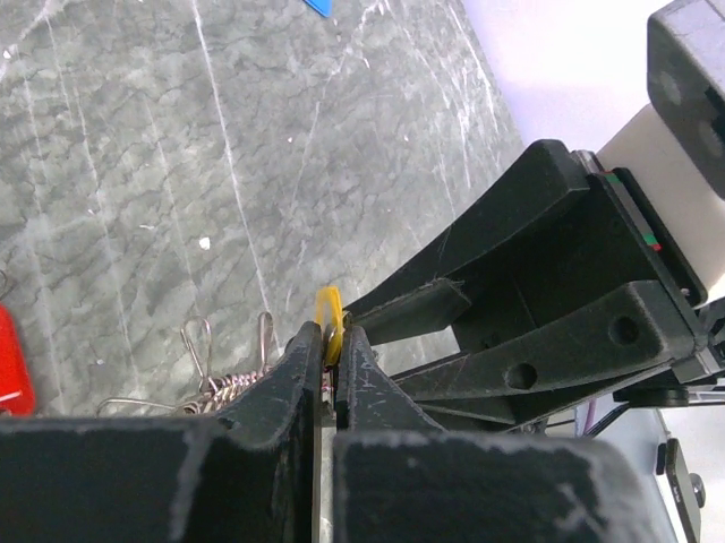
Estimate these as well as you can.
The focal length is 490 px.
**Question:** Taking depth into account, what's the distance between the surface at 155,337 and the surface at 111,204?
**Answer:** 2.4 in.

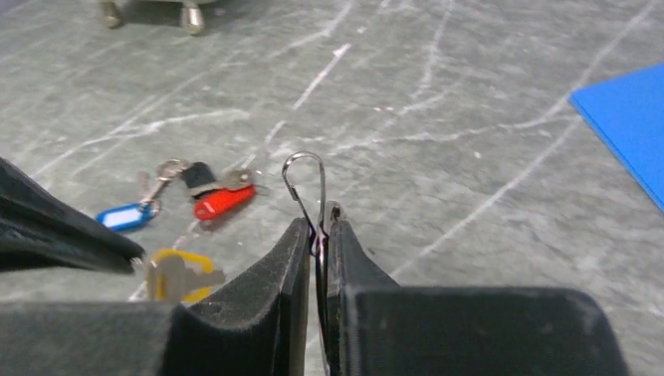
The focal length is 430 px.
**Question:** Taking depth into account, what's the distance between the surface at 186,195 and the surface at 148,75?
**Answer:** 7.1 in.

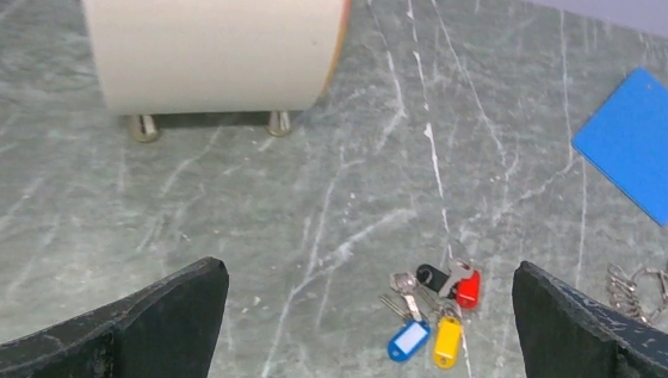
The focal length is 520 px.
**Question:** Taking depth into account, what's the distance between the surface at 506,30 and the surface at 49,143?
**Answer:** 23.2 in.

